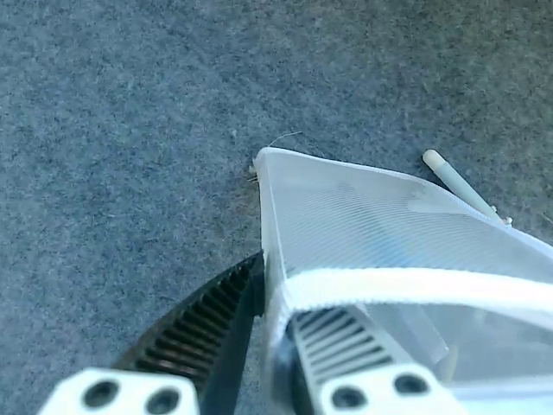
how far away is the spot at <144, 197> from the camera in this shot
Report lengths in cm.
29.0 cm

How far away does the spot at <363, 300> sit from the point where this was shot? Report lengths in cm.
10.0 cm

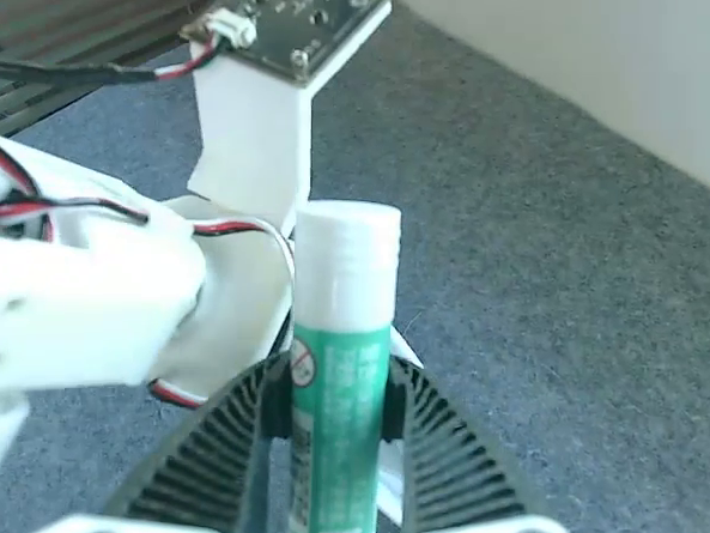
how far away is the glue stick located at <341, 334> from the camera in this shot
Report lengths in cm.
10.8 cm

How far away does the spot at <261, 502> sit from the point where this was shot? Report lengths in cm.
9.2 cm

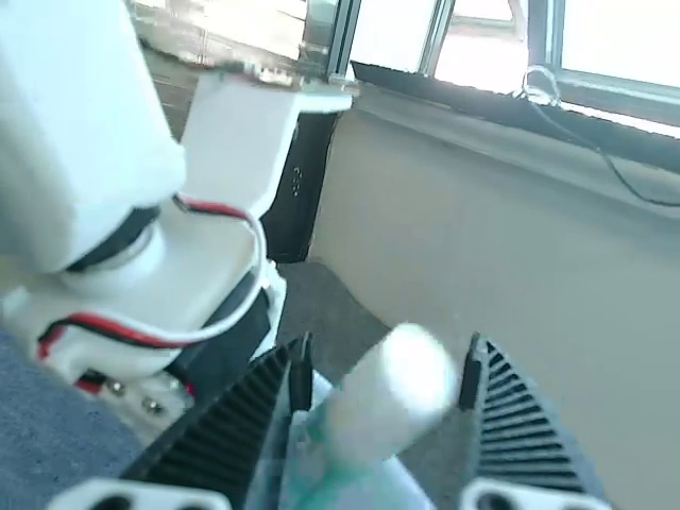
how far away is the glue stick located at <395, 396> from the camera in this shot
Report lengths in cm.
11.1 cm

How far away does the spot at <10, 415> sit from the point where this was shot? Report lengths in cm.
36.0 cm

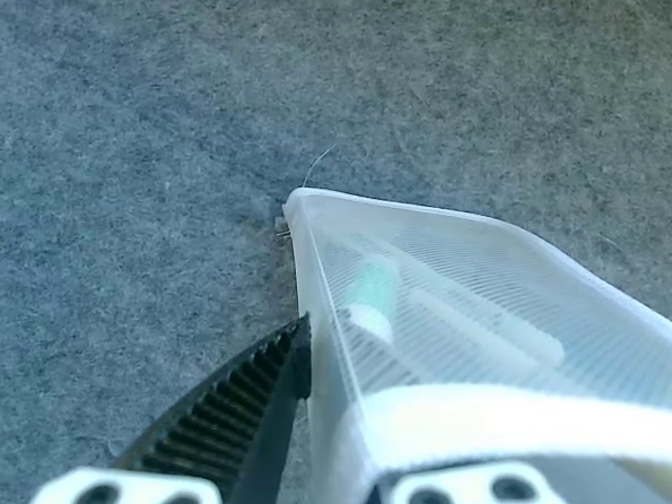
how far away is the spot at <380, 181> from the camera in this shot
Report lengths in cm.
28.6 cm

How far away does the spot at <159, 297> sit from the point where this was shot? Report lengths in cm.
26.0 cm

